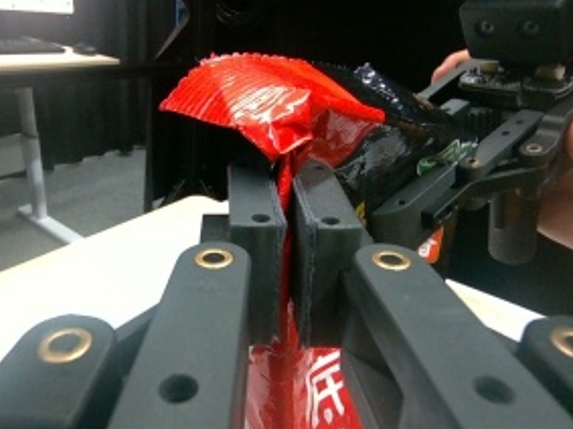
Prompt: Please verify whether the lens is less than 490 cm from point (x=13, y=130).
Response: yes

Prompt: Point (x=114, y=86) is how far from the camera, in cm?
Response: 242.4 cm

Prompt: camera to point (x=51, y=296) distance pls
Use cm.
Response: 43.4 cm

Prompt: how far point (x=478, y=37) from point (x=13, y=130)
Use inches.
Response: 91.2 in

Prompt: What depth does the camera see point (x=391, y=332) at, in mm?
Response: 61 mm

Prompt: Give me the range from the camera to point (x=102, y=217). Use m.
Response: 1.926 m

